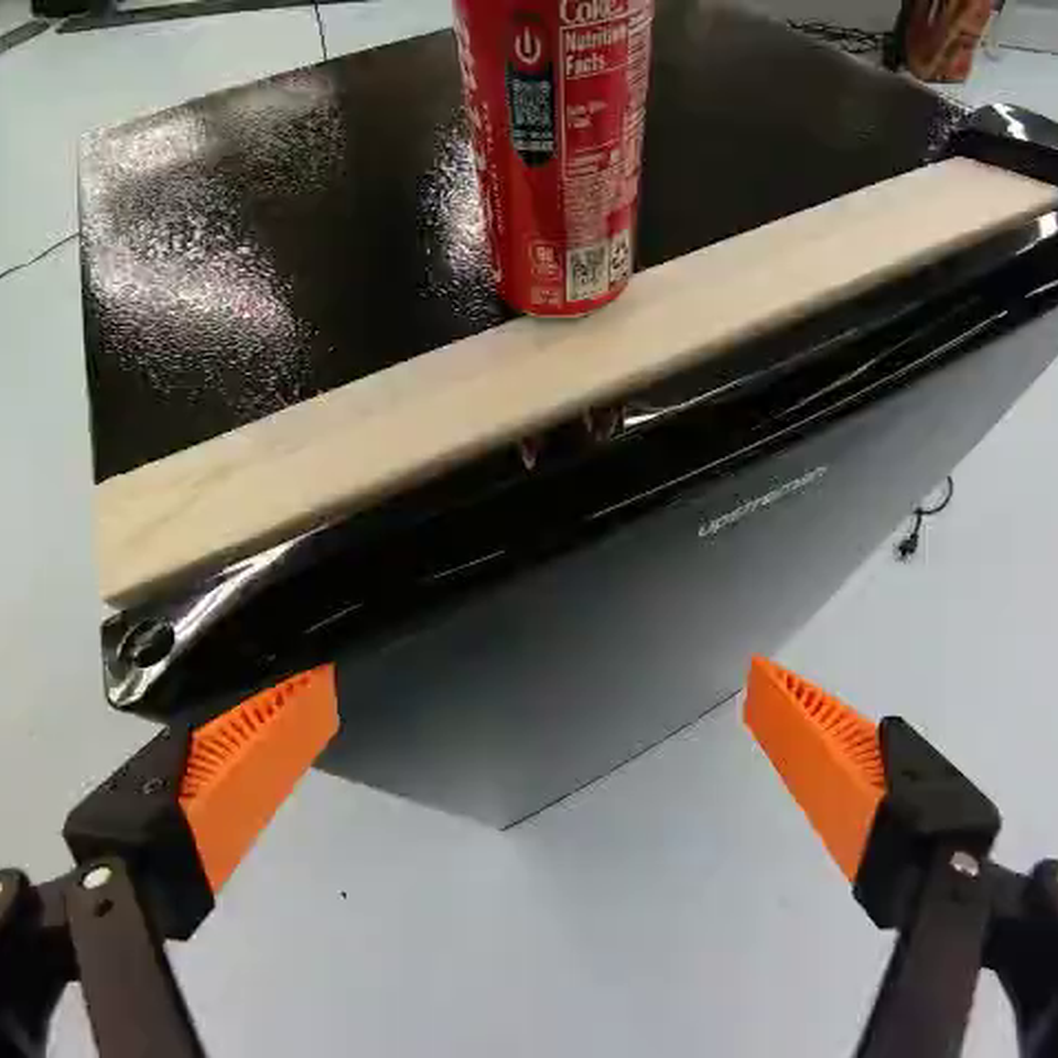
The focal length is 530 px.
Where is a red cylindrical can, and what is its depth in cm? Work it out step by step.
Pixel: (556, 155)
Edge pixels: (479, 158), (640, 158)
Size in pixels = 640 − 479 = 161 px
True size ≈ 5.3 cm
Depth = focal length × true size / size in pixels = 530 × 5.3 / 161 = 17.4 cm
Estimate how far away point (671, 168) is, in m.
0.272
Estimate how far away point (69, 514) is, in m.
1.151
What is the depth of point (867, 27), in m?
2.375
